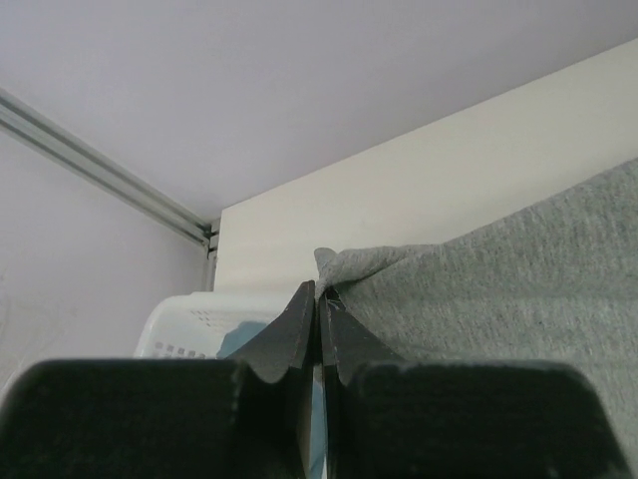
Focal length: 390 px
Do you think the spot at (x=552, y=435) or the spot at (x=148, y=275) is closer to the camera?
the spot at (x=552, y=435)
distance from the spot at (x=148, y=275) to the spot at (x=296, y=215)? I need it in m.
around 0.237 m
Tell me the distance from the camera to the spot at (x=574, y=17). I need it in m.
around 0.369 m
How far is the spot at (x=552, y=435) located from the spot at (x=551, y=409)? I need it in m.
around 0.002 m
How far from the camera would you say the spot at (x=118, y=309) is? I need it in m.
around 0.513 m
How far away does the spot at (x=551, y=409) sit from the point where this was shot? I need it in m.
around 0.028 m
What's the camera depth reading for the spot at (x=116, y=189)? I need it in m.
around 0.546 m
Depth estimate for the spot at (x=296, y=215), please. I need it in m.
around 0.544 m
